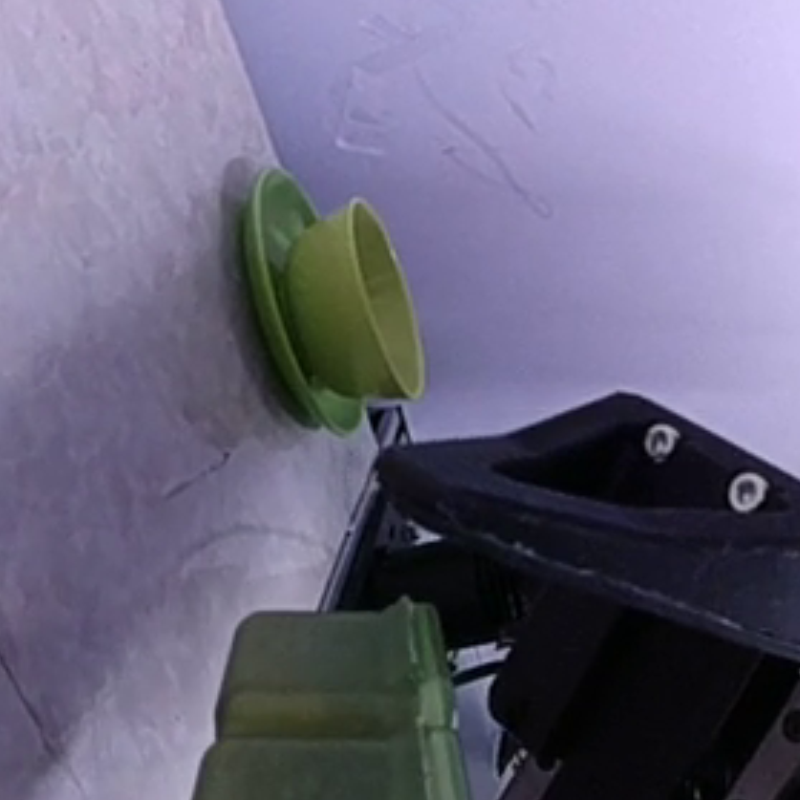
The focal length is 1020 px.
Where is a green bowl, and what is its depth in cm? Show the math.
Pixel: (345, 285)
Endpoints: (325, 219), (374, 396)
Span in the image = sqrt((374 - 325)^2 + (396 - 219)^2) = 184 px
Real span ≈ 9.3 cm
Distance from the camera = focal length * real span / span in the image = 1020 * 9.3 / 184 = 51.6 cm
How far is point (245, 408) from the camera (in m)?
0.455
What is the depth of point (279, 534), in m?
0.460
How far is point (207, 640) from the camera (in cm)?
37.0
